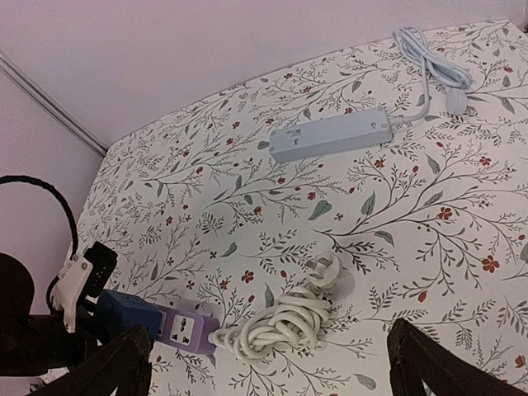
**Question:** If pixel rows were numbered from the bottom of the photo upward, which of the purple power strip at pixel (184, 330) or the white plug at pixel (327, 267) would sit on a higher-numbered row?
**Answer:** the white plug

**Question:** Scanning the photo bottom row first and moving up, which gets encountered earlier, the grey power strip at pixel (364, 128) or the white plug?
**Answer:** the white plug

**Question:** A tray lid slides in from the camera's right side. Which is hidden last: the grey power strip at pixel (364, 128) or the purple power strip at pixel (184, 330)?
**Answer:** the purple power strip

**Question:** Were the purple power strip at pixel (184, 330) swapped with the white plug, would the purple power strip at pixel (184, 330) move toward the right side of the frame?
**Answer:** yes

